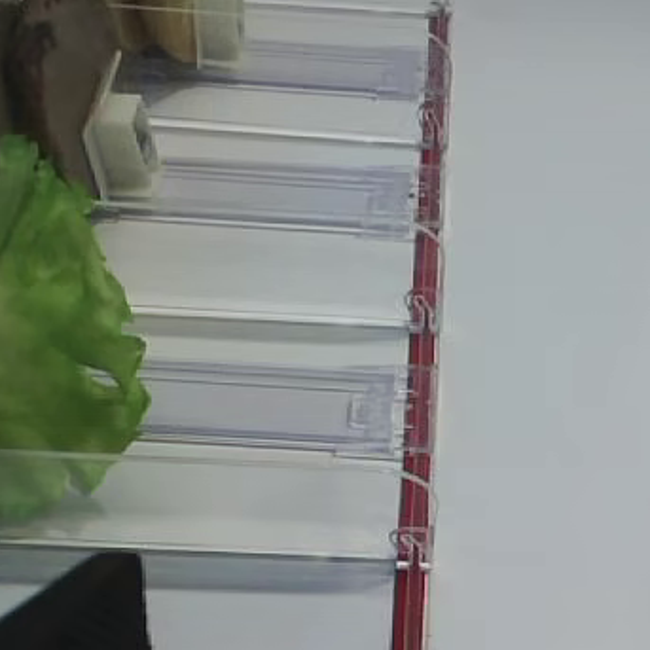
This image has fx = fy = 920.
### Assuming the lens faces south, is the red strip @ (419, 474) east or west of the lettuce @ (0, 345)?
west

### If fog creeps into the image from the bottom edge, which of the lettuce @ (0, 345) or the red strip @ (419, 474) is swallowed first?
the red strip

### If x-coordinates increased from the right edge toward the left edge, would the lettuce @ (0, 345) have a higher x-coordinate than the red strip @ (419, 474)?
yes

